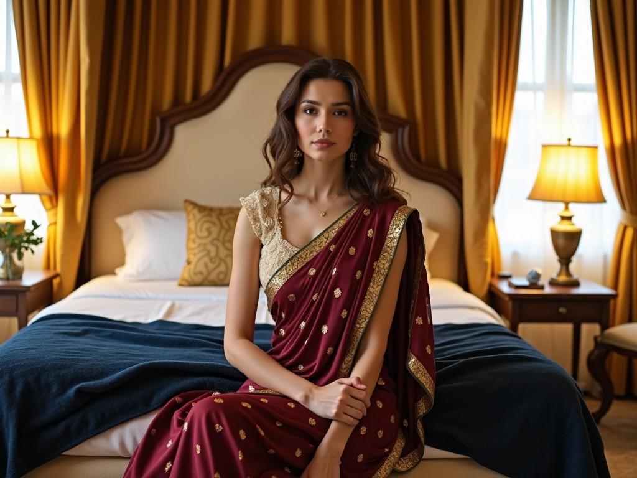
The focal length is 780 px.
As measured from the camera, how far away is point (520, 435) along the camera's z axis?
2.14 metres

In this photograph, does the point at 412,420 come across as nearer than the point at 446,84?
Yes

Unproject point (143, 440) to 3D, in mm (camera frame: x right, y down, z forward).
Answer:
(-436, 501, 1943)

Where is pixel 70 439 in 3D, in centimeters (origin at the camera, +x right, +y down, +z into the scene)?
(-68, 55, 214)

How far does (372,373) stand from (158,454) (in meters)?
0.58

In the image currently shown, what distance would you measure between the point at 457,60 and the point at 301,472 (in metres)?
2.69

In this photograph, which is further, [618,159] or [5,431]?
[618,159]

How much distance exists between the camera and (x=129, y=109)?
4.00 m

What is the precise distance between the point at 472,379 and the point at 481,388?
6 cm

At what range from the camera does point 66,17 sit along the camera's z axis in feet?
12.5

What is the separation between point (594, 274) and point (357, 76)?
2515mm

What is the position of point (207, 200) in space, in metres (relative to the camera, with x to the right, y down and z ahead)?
(-0.57, -0.20, 4.02)

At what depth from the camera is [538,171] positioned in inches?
150

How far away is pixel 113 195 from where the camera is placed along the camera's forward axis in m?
3.99

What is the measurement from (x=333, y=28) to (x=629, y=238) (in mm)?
1877

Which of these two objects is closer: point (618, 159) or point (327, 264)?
point (327, 264)

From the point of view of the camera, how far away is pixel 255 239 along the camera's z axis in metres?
2.27

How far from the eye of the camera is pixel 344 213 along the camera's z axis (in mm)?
2264

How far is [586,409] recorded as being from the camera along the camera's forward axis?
2.23m

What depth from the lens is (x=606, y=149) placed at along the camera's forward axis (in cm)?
401

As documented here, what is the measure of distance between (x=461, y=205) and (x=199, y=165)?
54.0 inches
